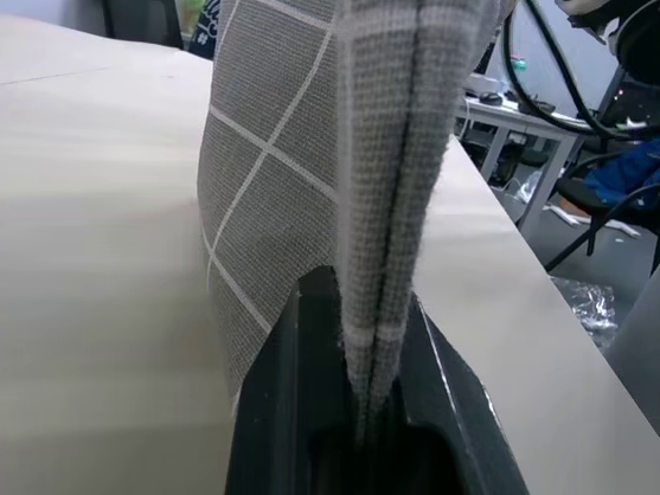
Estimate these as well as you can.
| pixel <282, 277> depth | 106 mm |
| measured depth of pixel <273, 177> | 120 mm |
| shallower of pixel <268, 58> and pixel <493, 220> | Pixel <268, 58> |
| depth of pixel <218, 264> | 132 mm |
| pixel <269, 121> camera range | 124 mm |
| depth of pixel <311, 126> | 109 mm |
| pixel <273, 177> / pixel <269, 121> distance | 16 mm |
